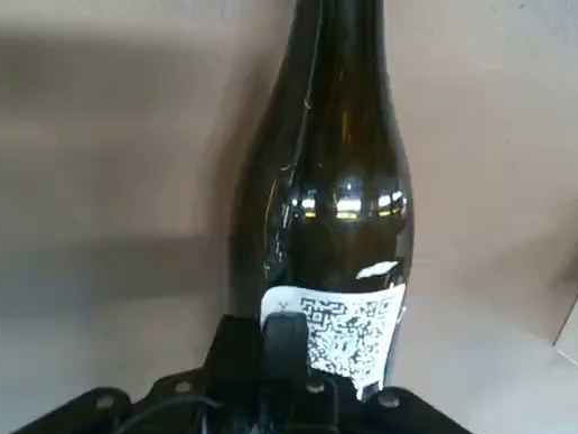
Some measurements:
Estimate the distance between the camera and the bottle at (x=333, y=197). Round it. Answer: 6 inches
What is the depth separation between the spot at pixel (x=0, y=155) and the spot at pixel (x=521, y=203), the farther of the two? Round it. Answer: 6 inches
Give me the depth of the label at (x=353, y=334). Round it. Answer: 7 inches
